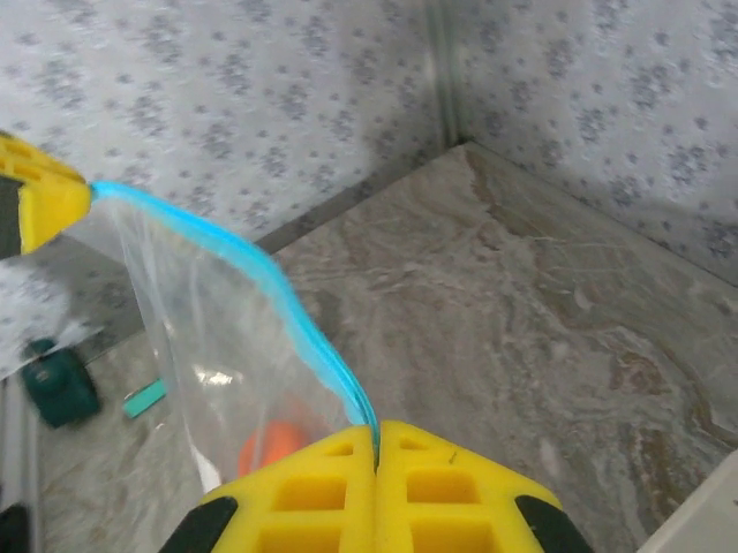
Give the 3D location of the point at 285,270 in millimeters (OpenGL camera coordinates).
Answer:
(-119, 10, -631)

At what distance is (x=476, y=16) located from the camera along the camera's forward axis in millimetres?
592

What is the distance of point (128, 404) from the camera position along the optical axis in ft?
1.724

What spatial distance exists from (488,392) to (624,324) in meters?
0.158

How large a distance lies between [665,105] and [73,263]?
0.705 meters

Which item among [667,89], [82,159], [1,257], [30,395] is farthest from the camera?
[82,159]

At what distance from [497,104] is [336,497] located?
0.673 metres

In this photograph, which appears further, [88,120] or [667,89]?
[88,120]

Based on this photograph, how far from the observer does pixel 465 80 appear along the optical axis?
68.5cm

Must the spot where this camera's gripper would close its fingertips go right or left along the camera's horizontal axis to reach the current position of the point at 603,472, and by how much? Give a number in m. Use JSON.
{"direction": "right", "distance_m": 0.194}

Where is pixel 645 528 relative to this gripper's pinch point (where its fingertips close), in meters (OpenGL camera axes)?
(0.210, -0.158, -0.250)

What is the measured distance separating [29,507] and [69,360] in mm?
158

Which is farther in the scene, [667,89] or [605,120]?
[605,120]

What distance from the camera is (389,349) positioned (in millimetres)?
504

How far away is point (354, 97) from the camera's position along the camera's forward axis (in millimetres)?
650

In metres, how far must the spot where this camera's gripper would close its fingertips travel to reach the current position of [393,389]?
0.387

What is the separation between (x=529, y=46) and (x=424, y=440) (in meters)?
0.584

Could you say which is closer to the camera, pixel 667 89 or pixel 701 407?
pixel 701 407

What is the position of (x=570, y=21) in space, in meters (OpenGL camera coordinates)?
(0.214, 0.274, -0.477)

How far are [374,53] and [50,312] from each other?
1.862ft

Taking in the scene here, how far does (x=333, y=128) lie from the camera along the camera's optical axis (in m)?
0.663

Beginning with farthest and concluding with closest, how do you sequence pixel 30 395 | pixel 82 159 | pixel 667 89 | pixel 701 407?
pixel 82 159 → pixel 30 395 → pixel 667 89 → pixel 701 407

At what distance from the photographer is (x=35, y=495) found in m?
0.487

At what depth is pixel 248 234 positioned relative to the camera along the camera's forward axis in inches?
27.28

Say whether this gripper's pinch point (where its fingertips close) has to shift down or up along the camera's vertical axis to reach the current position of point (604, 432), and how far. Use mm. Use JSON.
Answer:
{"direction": "down", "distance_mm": 102}

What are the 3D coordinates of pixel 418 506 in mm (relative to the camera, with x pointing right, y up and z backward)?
(6, -31, -61)

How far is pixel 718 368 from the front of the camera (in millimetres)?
407
